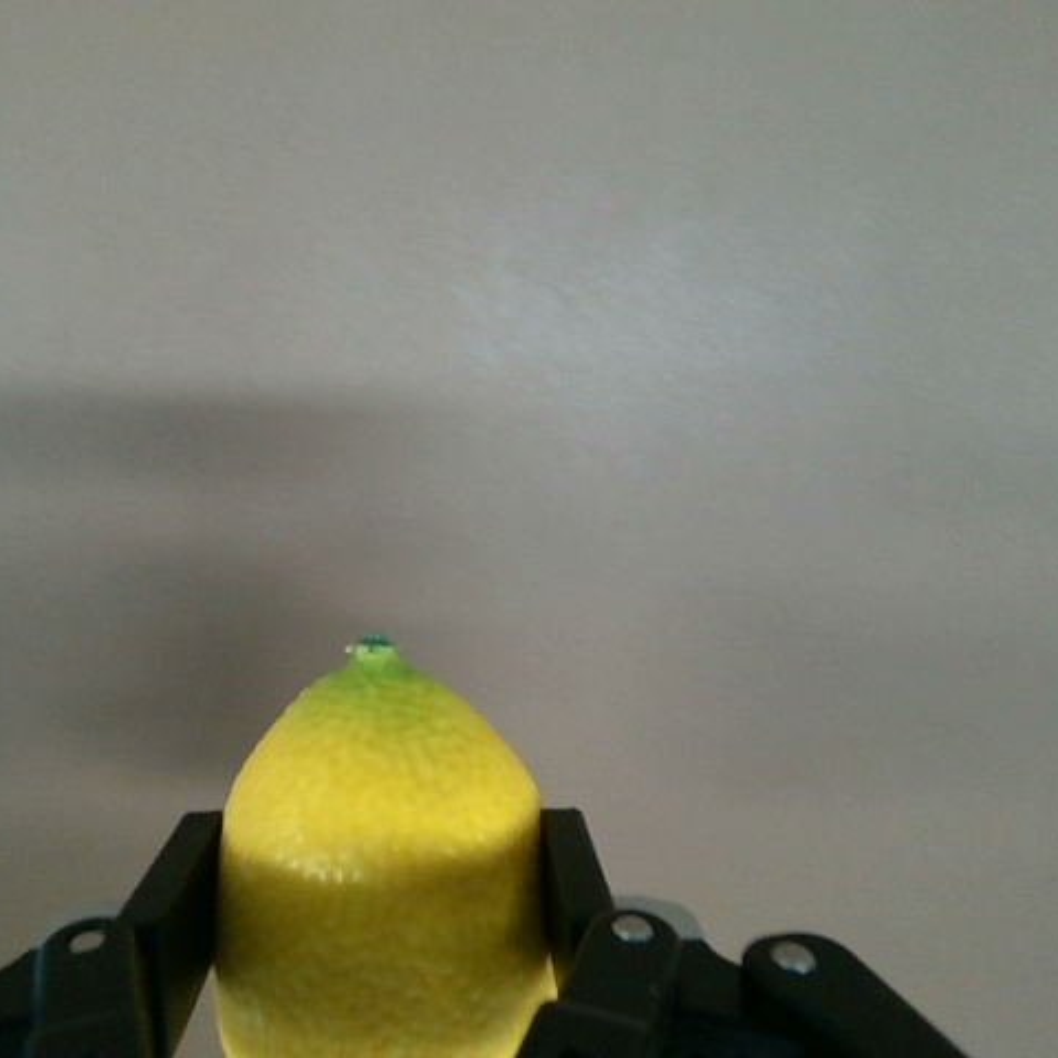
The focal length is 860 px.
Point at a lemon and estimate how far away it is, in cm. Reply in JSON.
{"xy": [378, 854], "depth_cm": 12.7}
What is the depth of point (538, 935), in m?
0.136
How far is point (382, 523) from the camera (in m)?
0.318
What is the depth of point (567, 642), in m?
0.328
